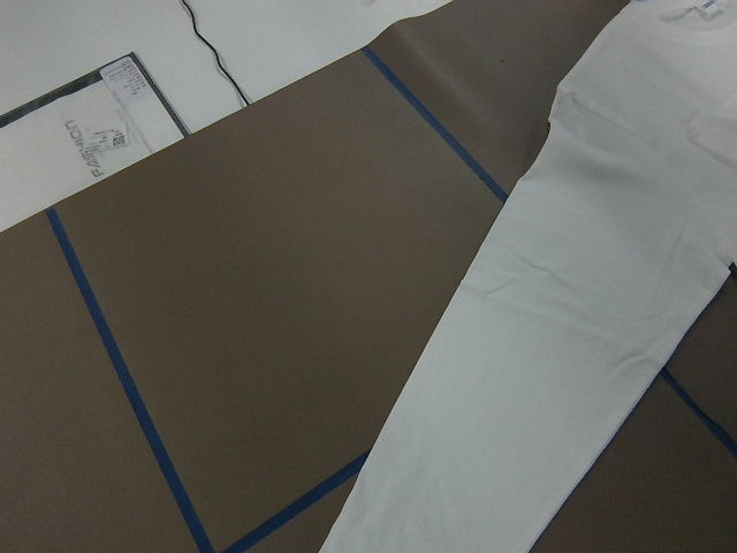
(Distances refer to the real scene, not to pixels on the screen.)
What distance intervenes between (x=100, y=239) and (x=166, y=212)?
2.77 inches

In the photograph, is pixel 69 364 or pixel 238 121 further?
pixel 238 121

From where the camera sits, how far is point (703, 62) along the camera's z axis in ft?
2.015

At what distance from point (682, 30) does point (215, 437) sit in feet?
2.260

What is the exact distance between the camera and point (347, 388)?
0.473m

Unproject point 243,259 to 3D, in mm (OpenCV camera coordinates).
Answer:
(-125, -20, 531)

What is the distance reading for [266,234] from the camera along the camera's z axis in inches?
21.36

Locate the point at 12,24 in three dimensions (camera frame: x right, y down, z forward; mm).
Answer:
(-567, -405, 844)

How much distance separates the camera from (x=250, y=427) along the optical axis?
1.514ft

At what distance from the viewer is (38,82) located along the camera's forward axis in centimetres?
78.9

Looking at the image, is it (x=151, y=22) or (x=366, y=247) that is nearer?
(x=366, y=247)

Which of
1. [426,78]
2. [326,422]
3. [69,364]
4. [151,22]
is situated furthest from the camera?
[151,22]

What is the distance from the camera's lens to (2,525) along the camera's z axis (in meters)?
0.436

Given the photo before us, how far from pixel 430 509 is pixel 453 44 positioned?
0.516m

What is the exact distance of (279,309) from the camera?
1.664ft

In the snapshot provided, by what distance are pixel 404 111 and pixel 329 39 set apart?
28.0 cm

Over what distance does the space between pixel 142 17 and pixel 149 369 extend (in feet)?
2.050

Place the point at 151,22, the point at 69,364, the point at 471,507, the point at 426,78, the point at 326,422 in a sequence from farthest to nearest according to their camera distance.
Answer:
1. the point at 151,22
2. the point at 426,78
3. the point at 69,364
4. the point at 326,422
5. the point at 471,507

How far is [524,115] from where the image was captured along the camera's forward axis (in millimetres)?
593

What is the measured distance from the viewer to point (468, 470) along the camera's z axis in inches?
17.30

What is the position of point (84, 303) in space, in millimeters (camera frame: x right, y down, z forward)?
(-275, 23, 518)

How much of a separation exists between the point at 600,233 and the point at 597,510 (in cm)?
25.5

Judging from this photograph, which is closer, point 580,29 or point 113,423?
point 113,423
